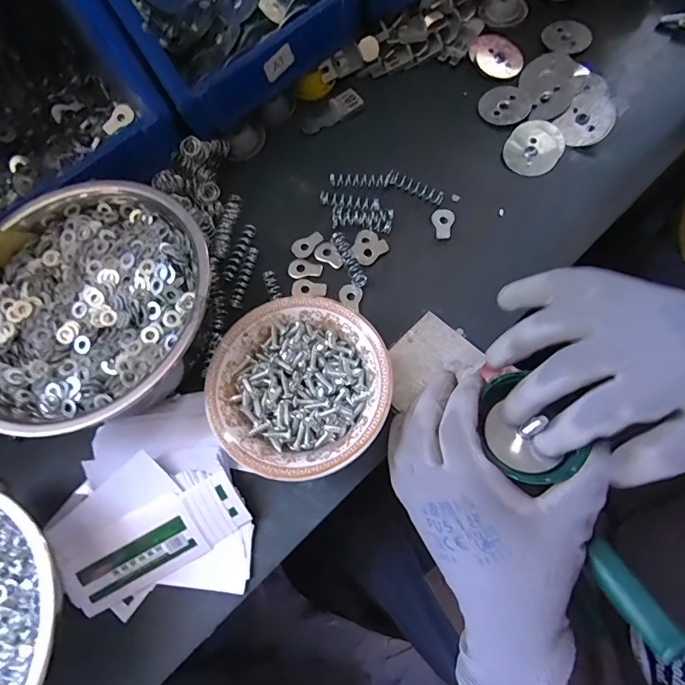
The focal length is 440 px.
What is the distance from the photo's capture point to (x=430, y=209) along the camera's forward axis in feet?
1.242

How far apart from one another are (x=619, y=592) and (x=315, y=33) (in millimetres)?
459

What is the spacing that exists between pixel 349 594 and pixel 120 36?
0.514 metres

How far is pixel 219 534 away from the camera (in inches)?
11.56

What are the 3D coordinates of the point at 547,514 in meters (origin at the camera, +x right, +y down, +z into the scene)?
(0.110, 0.092, 0.235)

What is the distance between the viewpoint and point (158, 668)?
27.5 cm

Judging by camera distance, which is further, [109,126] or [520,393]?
[109,126]

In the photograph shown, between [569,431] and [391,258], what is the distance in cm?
19.6

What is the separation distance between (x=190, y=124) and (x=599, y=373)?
355 millimetres

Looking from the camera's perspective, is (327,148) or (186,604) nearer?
(186,604)

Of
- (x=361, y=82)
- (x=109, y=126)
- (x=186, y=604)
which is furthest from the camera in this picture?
(x=361, y=82)

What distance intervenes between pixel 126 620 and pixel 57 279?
0.791ft

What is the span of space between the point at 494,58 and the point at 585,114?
10.9 centimetres

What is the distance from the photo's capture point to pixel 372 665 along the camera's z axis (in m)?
0.736

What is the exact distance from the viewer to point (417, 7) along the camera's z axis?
437 mm

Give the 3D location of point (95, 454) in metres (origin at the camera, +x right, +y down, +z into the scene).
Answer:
(-0.174, 0.079, 0.308)

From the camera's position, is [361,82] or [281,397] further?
[361,82]

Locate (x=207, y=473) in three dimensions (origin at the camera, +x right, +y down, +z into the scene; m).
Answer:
(-0.092, 0.090, 0.299)

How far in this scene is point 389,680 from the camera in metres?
0.722

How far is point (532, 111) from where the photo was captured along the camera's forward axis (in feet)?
1.314

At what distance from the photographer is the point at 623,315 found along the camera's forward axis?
22.4 cm

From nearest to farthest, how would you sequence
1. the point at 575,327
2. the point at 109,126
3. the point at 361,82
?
the point at 575,327 < the point at 109,126 < the point at 361,82

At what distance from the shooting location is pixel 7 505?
0.267 meters
